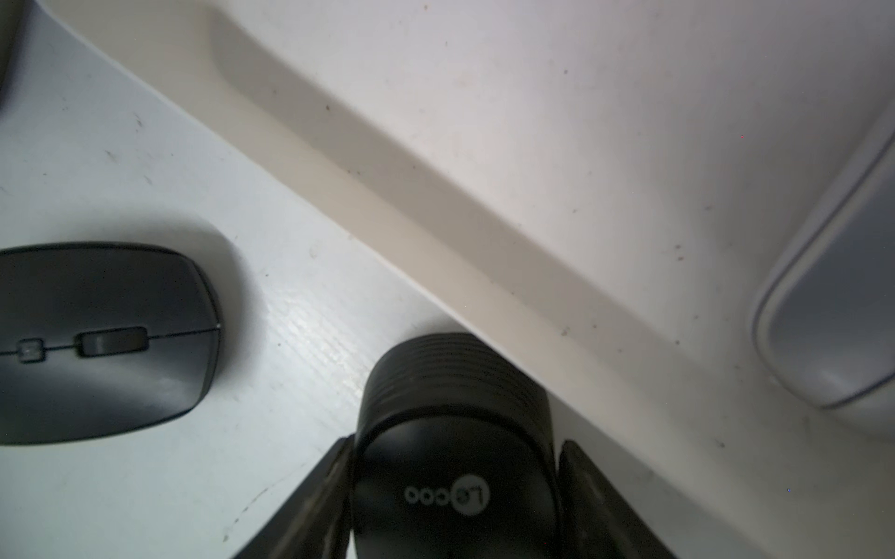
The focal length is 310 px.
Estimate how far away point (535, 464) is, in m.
0.074
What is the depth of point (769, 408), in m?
0.095
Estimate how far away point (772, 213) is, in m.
0.091
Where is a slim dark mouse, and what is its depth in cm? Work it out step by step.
Location: (110, 323)
Edges: (110, 243), (110, 434)
Span in pixels = 434 - 243 = 191 px
Real span ≈ 5.4 cm
Distance from the camera = focal length · real span / span in pixels = 310 · 5.4 / 191 = 8.8 cm
